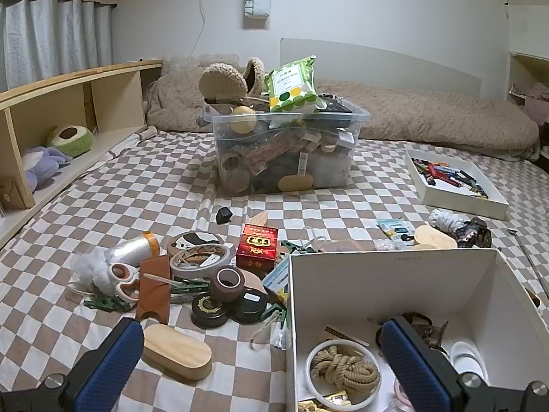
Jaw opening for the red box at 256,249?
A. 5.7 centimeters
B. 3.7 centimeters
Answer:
A.
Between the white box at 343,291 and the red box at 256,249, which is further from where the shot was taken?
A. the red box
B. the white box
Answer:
A.
